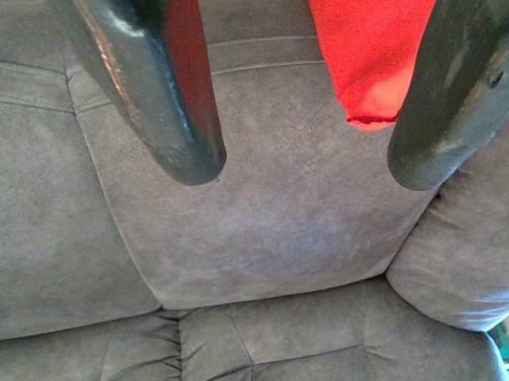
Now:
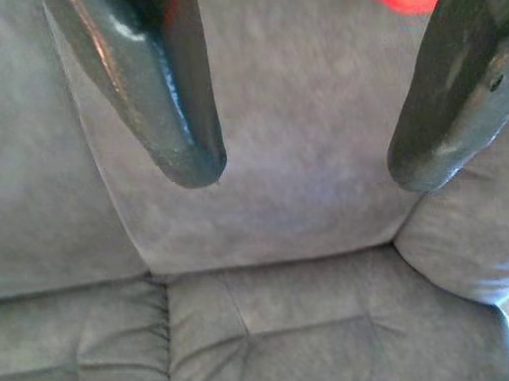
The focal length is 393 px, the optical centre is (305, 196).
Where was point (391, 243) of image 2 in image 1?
[383, 275]
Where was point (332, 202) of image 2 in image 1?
[324, 249]
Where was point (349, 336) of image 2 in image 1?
[344, 365]
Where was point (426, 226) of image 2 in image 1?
[413, 263]
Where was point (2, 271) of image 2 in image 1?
[34, 315]
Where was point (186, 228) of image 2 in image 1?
[195, 275]
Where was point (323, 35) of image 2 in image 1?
[307, 125]
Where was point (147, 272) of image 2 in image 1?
[161, 308]
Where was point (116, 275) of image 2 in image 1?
[132, 312]
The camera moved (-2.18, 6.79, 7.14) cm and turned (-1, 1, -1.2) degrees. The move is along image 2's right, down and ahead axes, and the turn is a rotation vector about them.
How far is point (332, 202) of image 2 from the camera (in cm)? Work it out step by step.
Same point in image 1: (324, 249)
Lens distortion: small
Corrected for the turn = (324, 249) rotated by (1, -1, 1.2) degrees = (316, 242)
Parallax in y = 242 − 202 = 40 px
Pixels from centre = 242 − 196 = 46 px
Depth = (focal length × move down − pixels from centre × move ahead) ÷ parallax = (393 × 6.79 − 46 × 7.14) ÷ 40 = (2668.47 − 328.44) ÷ 40 = 2340.03 ÷ 40 = 58.5 cm
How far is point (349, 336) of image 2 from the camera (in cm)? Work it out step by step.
Same point in image 1: (344, 365)
Lens distortion: small
Corrected for the turn = (344, 365) rotated by (1, -1, 1.2) degrees = (333, 357)
Parallax in y = 357 − 336 = 21 px
Pixels from centre = 357 − 196 = 161 px
Depth = (focal length × move down − pixels from centre × move ahead) ÷ parallax = (393 × 6.79 − 161 × 7.14) ÷ 21 = (2668.47 − 1149.54) ÷ 21 = 1518.93 ÷ 21 = 72.3 cm
